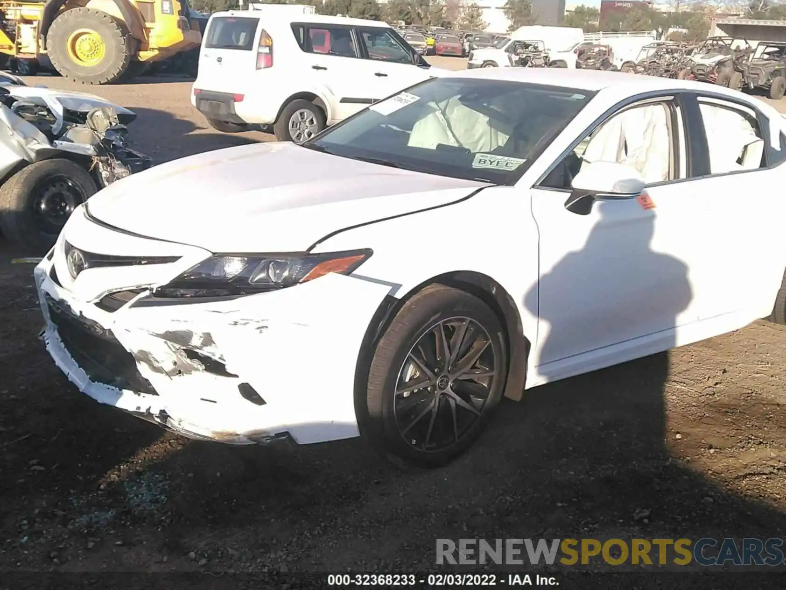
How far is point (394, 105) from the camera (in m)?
4.46
